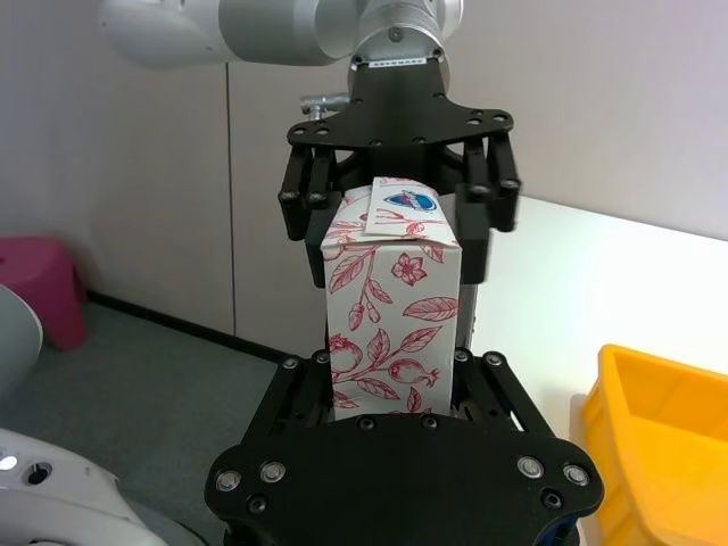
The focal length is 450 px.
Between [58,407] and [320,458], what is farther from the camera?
[58,407]

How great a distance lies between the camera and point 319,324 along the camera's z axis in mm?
1121

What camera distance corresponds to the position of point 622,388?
38.4 cm

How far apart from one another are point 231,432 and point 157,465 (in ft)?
0.540

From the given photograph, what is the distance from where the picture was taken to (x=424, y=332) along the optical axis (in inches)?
5.39

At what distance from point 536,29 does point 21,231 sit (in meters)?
1.399

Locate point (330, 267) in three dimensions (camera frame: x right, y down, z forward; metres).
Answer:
(-0.010, -0.001, 0.130)

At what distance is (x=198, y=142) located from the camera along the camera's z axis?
3.079ft

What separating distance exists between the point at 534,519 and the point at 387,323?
6.3 centimetres

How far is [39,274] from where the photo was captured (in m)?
1.063

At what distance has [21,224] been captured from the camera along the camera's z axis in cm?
124.6

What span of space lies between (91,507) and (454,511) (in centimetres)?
64.9

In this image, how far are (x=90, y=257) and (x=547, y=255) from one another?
118.9 cm

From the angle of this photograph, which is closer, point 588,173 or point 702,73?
point 702,73

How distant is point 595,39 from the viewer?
26.35 inches

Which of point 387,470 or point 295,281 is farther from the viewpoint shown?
point 295,281

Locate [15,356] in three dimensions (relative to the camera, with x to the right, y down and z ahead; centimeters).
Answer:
(-30.4, 7.4, 38.4)

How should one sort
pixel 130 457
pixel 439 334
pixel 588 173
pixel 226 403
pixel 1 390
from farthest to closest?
1. pixel 226 403
2. pixel 130 457
3. pixel 588 173
4. pixel 1 390
5. pixel 439 334

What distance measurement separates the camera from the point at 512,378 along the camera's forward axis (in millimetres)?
148

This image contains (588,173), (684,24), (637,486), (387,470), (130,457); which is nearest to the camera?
(387,470)

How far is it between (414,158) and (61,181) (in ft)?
4.057

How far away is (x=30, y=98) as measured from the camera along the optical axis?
100.1cm

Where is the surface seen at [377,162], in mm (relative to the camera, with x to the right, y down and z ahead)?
(4, -42, 173)
